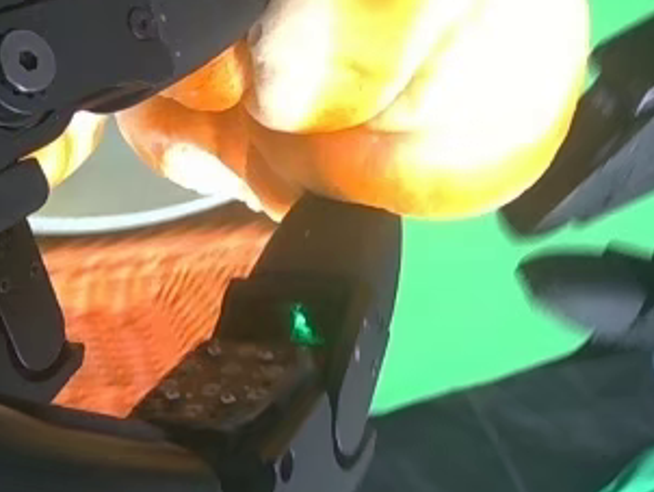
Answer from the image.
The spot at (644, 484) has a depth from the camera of 43.6 in.
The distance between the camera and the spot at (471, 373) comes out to 30.1 in.
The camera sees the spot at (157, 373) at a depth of 18.3 in.
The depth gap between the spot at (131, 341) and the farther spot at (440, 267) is 5.2 in.
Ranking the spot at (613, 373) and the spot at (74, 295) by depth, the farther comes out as the spot at (613, 373).
